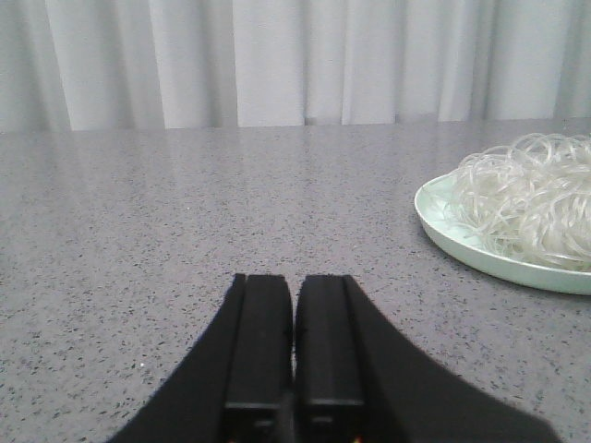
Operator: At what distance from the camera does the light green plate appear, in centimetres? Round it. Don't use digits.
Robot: Thirty-seven centimetres.
